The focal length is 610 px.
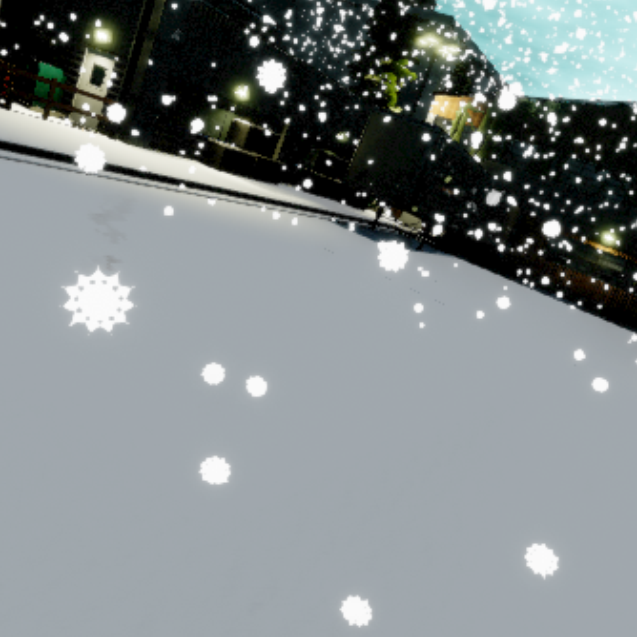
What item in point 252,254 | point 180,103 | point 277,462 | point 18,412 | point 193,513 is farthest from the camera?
point 180,103

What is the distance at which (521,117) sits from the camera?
32990 millimetres

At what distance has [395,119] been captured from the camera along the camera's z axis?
67.4 ft

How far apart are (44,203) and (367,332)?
17.2ft

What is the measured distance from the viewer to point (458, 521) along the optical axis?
4545mm

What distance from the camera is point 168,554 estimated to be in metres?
3.16

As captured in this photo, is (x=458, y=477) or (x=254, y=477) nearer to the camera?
(x=254, y=477)

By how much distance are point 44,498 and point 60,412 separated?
35.0 inches

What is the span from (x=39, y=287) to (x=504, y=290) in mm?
17548

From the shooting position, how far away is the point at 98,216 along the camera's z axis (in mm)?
9630

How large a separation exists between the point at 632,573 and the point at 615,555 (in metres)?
0.19

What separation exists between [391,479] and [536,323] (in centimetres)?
1260

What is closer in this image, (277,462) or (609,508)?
(277,462)

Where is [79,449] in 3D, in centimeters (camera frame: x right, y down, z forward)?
(-144, 78, 370)

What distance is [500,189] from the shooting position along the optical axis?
92.9 ft

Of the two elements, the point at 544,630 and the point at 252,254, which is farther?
the point at 252,254

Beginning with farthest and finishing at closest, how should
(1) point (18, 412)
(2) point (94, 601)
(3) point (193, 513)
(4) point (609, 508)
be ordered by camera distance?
(4) point (609, 508)
(1) point (18, 412)
(3) point (193, 513)
(2) point (94, 601)

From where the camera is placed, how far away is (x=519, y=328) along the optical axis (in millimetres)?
14219

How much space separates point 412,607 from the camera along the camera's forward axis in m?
3.45

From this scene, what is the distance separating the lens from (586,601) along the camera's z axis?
4164mm

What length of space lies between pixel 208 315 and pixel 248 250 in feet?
15.1

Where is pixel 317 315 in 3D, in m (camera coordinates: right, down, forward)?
(-0.01, -0.06, 8.71)

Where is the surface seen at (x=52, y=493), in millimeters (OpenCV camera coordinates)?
(-1411, 917, 3270)
